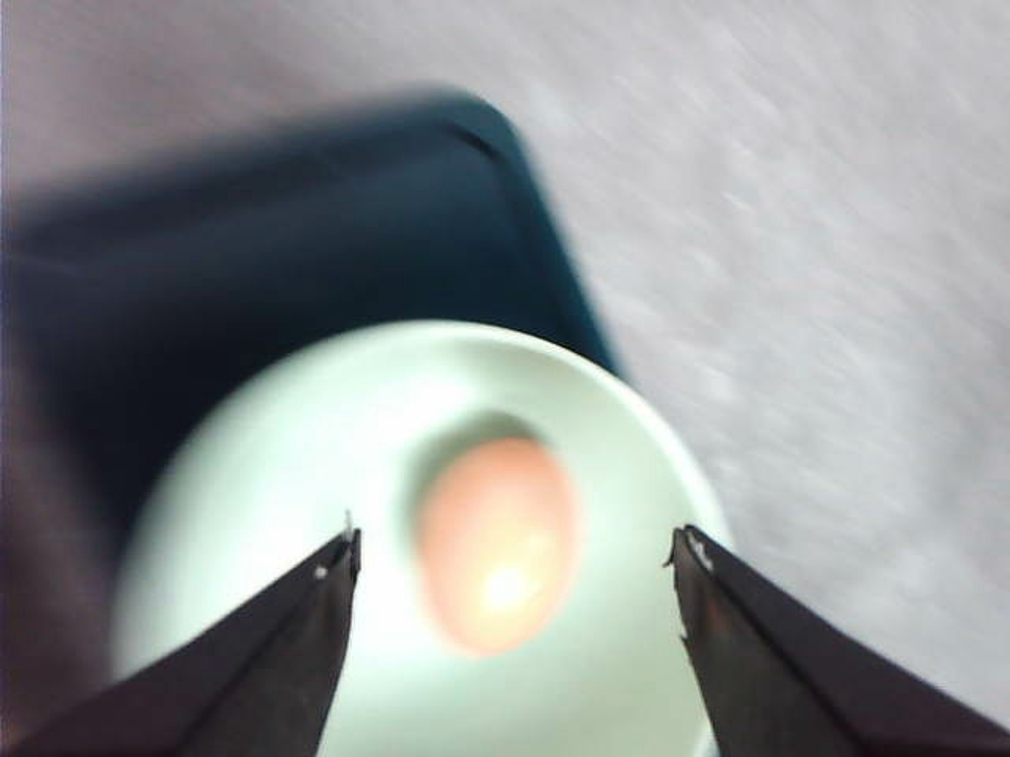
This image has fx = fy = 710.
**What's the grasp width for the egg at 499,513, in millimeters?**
The egg at 499,513: about 47 millimeters.

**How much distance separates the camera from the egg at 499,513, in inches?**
Maybe 8.3 inches.

